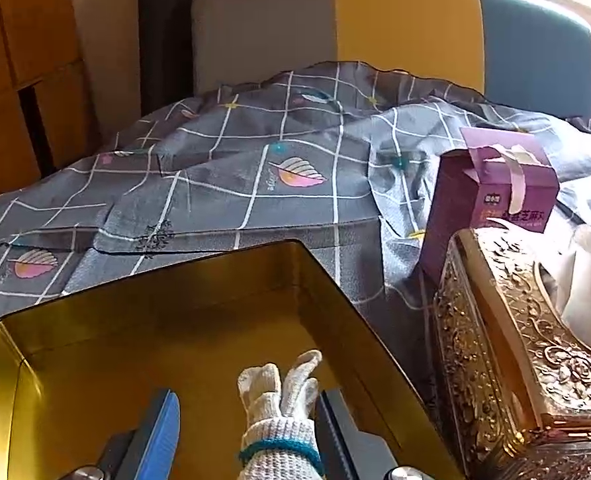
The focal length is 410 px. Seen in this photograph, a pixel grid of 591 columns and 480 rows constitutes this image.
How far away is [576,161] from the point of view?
61.7 cm

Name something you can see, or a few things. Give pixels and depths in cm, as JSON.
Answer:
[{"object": "gold tin", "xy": [96, 358], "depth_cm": 30.4}, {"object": "purple carton", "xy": [487, 199], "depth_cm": 30.1}, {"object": "ornate golden tissue box", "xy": [546, 358], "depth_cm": 16.6}]

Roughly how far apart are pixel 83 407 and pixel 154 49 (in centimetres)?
106.9

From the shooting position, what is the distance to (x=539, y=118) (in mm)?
769

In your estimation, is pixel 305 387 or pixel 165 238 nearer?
pixel 305 387

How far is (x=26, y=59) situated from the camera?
0.928m

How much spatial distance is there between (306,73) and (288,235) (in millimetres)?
617

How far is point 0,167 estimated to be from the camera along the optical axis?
882mm

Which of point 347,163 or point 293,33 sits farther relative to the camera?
point 293,33

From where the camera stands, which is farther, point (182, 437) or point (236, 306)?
point (236, 306)

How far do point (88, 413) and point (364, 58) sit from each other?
96.0 cm

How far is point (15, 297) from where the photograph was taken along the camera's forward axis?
0.377 metres

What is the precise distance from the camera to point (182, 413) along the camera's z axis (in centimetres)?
26.3

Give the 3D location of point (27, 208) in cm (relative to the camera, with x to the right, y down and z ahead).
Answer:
(-42.2, -6.2, 54.7)

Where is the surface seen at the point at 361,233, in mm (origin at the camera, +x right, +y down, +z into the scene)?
(68, -7, 417)

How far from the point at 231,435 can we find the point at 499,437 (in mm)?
172

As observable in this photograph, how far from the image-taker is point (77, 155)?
121.6cm

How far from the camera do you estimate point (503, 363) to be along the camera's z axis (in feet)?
0.590
